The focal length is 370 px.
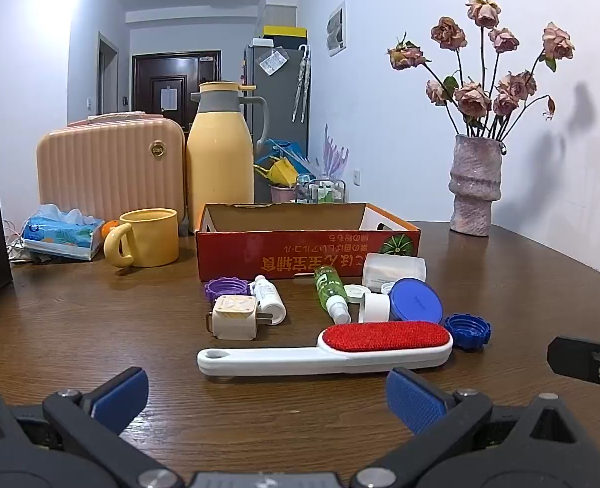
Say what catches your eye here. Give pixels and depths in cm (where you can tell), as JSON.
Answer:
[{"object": "purple cap", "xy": [225, 289]}, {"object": "blue round lid", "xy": [416, 301], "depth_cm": 39.1}, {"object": "cream plug adapter", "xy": [232, 319], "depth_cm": 35.4}, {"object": "yellow mug", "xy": [145, 237], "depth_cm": 53.5}, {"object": "small white bottle", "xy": [270, 299], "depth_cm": 39.7}, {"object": "open red cardboard box", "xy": [308, 250], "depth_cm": 51.6}]

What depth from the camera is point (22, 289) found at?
17.49 inches

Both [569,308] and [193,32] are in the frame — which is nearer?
[569,308]

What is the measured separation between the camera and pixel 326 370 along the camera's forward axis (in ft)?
0.99

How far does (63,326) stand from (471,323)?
0.46 m

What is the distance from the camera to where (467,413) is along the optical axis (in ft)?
0.27

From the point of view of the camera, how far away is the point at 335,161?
2.60 meters

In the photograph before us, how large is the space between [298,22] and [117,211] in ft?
11.63

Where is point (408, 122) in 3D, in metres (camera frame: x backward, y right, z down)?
(-1.590, 0.495, -0.552)

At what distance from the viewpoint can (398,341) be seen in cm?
31.5

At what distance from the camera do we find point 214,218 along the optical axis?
70.0cm

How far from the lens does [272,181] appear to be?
3100 millimetres

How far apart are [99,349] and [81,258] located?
306mm

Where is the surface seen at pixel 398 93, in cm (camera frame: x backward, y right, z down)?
(-164.9, 47.7, -72.3)

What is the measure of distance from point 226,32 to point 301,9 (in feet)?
4.79

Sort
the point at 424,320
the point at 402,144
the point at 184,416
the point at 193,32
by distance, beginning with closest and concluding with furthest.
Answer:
the point at 184,416 → the point at 424,320 → the point at 402,144 → the point at 193,32

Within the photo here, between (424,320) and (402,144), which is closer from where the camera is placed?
(424,320)

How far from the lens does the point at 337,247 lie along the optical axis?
52.4cm
